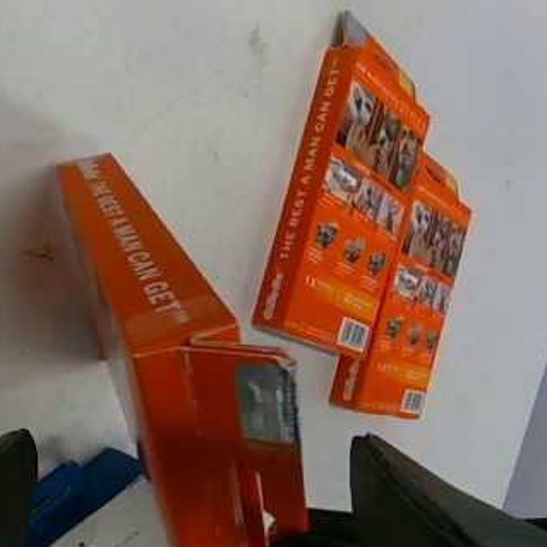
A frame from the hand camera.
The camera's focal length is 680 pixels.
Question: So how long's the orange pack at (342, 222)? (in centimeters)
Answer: approx. 19.5 cm

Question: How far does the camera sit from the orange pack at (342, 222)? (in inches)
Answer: approx. 16.2 in

